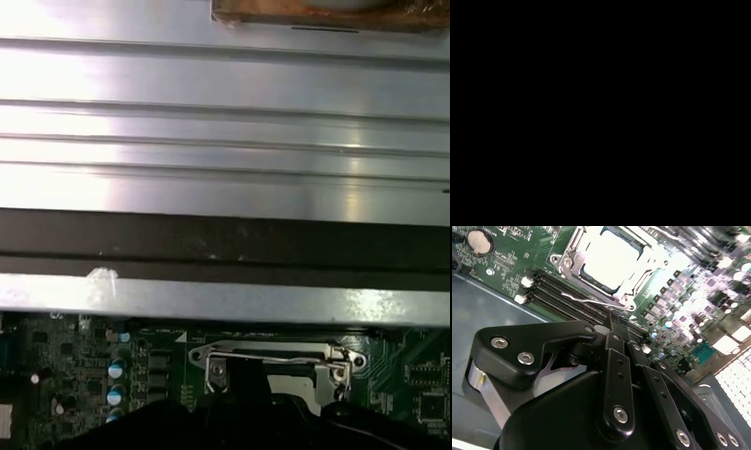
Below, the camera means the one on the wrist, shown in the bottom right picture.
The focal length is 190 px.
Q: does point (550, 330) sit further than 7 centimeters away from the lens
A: yes
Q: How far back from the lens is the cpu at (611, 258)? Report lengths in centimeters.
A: approximately 17.3 centimeters
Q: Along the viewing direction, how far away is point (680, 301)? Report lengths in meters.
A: approximately 0.199 meters
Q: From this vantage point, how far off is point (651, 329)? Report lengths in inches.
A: approximately 8.7 inches
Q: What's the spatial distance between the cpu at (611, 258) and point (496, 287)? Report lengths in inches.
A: approximately 5.0 inches
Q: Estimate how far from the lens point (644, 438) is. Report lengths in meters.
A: approximately 0.066 meters
